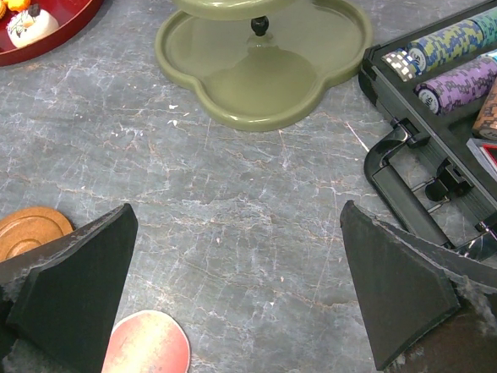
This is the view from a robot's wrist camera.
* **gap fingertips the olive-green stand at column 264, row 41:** 38.2 centimetres
